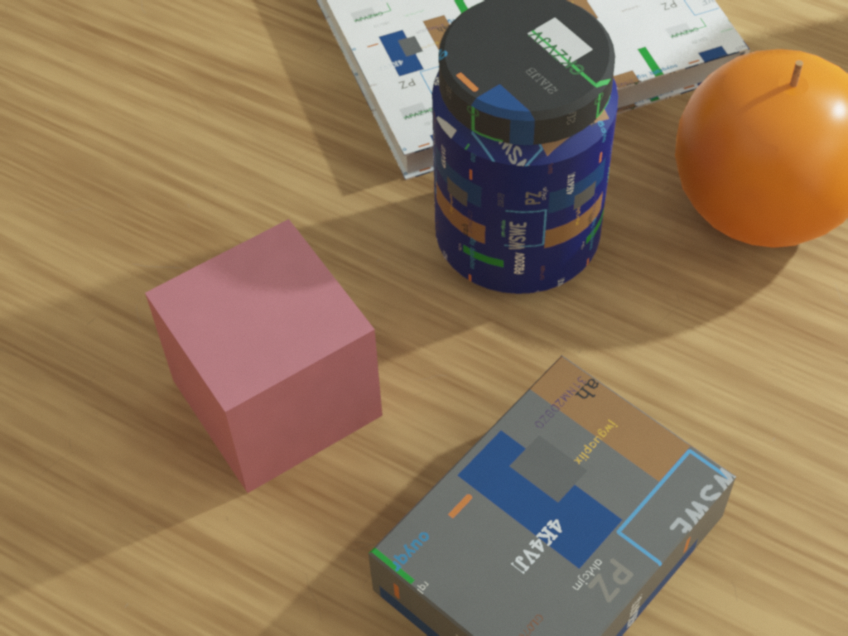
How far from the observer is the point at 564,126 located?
431 millimetres

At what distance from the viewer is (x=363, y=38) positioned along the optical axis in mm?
556

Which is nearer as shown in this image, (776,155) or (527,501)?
(527,501)

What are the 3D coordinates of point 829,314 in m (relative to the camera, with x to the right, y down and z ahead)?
(0.142, -0.001, 0.496)

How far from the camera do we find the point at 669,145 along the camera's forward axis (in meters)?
0.541

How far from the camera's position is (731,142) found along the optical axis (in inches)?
18.52

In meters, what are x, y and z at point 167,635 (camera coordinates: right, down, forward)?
(-0.079, 0.098, 0.434)

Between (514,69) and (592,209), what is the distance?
0.064 m

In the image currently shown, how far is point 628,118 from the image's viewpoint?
0.549 metres

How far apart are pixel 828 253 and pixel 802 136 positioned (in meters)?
0.063

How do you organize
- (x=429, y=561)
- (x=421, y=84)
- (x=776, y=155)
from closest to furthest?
(x=429, y=561) < (x=776, y=155) < (x=421, y=84)

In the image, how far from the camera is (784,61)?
0.479m

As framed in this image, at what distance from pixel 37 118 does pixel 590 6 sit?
0.223 metres

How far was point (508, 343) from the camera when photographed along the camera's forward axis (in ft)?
1.614

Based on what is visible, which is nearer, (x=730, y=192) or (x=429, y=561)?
(x=429, y=561)

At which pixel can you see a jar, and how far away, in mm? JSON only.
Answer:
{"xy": [522, 142], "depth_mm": 434}

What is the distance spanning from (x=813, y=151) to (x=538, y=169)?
3.74 inches

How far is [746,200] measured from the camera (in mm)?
474
